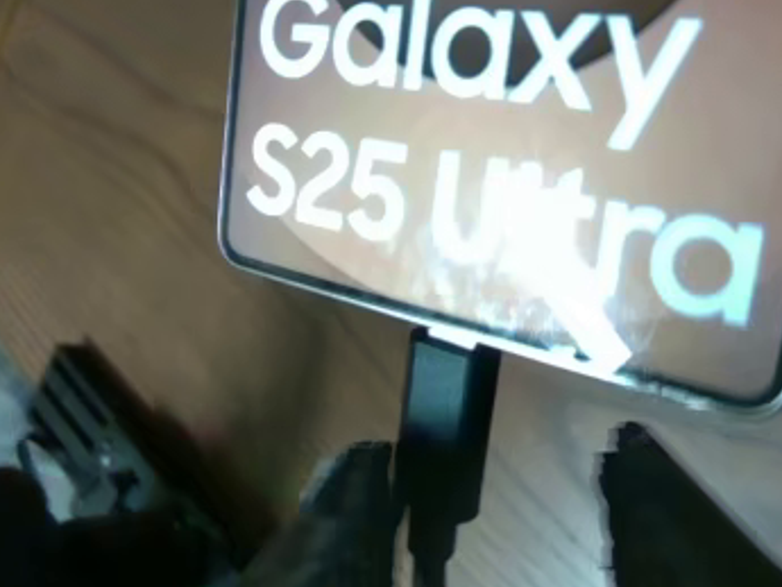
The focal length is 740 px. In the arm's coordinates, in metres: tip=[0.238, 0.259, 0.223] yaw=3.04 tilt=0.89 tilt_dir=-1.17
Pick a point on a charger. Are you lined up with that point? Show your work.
Charger: pixel (443, 418)
Going straight down, the gripper lands at: (471, 498)
Gap right in the image ≈ 0.001 m
Gap up in the image ≈ 0.009 m
Image right, in the arm's axes = (cos(yaw), sin(yaw)) = (cos(3.04), sin(3.04)) = (-0.995, 0.101)
Image up, in the arm's axes = (-sin(yaw), cos(yaw)) = (-0.101, -0.995)
Move = gap right × image right + gap up × image up = 0.001 × (-0.995, 0.101) + 0.009 × (-0.101, -0.995) = (-0.002, -0.009) m
Target = tip + move = (0.238, 0.259) + (-0.002, -0.009) = (0.236, 0.250) m
Distance to move = √((-0.002)² + (-0.009)²) = 0.009 m
Lined up (within 0.02 m)? 0.009 < 0.02, so yes
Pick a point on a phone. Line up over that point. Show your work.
Phone: pixel (536, 94)
Going straight down, the gripper lands at: (471, 498)
Gap right in the image ≈ 0.022 m
Gap up in the image ≈ 0.041 m
Image right, in the arm's axes = (cos(yaw), sin(yaw)) = (cos(3.04), sin(3.04)) = (-0.995, 0.101)
Image up, in the arm's axes = (-sin(yaw), cos(yaw)) = (-0.101, -0.995)
Move = gap right × image right + gap up × image up = 0.022 × (-0.995, 0.101) + 0.041 × (-0.101, -0.995) = (-0.026, -0.039) m
Target = tip + move = (0.238, 0.259) + (-0.026, -0.039) = (0.212, 0.220) m
Distance to move = √((-0.026)² + (-0.039)²) = 0.047 m
Lined up before moving (within 0.02 m)? 0.047 ≥ 0.02, so no
